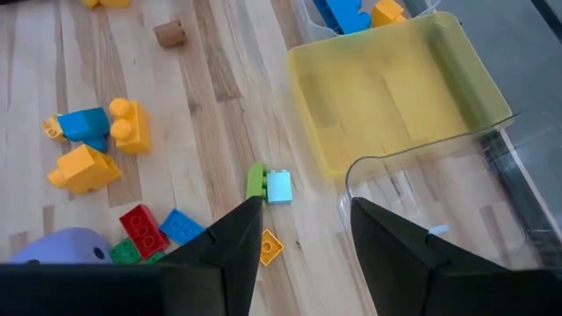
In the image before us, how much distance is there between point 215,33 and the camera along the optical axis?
1.570 feet

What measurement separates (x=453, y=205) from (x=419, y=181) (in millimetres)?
55

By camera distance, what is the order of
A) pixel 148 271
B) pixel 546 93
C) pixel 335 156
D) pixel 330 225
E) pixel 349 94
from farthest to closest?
pixel 546 93, pixel 349 94, pixel 335 156, pixel 330 225, pixel 148 271

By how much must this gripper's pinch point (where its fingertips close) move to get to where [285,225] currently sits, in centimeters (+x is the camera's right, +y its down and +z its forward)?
(-0.5, 7.1, 27.4)

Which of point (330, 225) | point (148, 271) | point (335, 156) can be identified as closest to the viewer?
point (148, 271)

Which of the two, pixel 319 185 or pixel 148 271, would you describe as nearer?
pixel 148 271

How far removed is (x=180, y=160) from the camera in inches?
16.14

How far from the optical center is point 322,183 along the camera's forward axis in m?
0.402

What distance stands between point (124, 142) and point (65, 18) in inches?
11.64

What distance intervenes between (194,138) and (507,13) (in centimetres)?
196.7

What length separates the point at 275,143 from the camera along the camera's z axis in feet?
1.375

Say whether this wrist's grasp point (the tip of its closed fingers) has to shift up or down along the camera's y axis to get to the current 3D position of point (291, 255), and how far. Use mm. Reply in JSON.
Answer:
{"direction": "down", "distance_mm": 108}

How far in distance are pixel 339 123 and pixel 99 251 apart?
0.358 metres

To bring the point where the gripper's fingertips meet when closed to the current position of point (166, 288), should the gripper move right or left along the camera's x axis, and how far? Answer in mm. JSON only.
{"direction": "left", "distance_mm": 25}

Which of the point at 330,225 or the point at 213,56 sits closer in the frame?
the point at 330,225

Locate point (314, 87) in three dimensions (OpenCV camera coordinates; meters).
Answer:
(0.052, -0.111, 0.443)

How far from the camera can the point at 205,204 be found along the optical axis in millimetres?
391

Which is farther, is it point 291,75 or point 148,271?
point 291,75

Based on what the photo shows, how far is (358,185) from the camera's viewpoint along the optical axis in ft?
1.314

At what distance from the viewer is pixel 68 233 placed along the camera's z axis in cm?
32.8

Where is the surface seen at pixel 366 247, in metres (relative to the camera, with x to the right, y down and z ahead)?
(0.027, 0.028, 0.090)

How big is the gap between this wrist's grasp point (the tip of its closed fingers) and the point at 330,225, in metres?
0.289

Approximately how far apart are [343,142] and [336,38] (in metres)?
0.145

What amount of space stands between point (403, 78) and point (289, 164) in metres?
0.232

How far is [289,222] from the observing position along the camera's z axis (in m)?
0.385

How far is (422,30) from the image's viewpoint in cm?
43.2

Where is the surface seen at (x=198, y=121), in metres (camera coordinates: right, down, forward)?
(-0.124, -0.056, 0.429)
